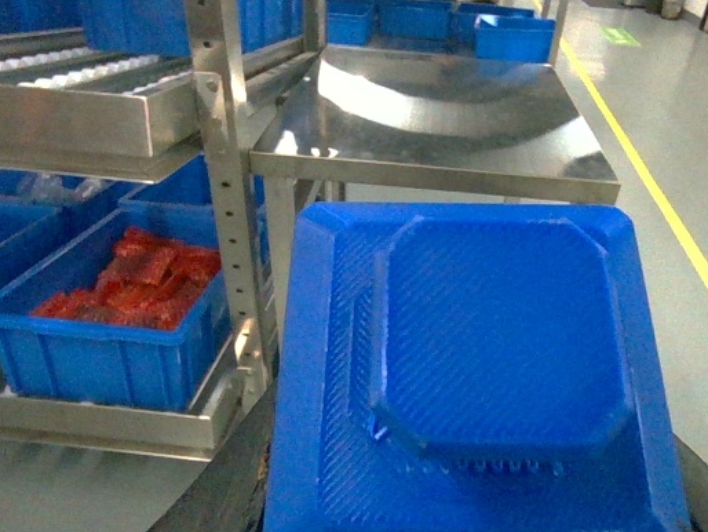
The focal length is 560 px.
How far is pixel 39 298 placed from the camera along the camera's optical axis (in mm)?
1070

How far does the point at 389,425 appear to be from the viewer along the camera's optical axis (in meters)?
0.060

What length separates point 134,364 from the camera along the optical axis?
0.947 metres

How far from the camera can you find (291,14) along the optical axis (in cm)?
131.3

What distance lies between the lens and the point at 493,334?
0.063m

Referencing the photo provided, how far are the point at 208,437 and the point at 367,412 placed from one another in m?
0.993

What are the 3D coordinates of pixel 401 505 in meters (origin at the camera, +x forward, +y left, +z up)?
(0.060, -0.005, -0.026)

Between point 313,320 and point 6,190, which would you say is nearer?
point 313,320

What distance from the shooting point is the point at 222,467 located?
0.235ft

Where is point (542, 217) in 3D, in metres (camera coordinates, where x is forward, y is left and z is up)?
(0.067, -0.023, 0.006)

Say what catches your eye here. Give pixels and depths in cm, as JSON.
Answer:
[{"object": "steel table", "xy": [455, 117], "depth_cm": 97.8}, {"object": "bottom shelf", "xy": [83, 421], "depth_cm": 99.2}, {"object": "blue bin", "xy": [95, 331], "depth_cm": 91.6}]

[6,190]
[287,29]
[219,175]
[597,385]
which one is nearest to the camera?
[597,385]

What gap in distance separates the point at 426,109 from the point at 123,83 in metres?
0.530

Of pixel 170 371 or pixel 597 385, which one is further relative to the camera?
pixel 170 371

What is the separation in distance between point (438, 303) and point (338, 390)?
0.015 meters

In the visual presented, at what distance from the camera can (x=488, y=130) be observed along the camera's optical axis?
930 millimetres

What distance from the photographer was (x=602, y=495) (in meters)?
0.060
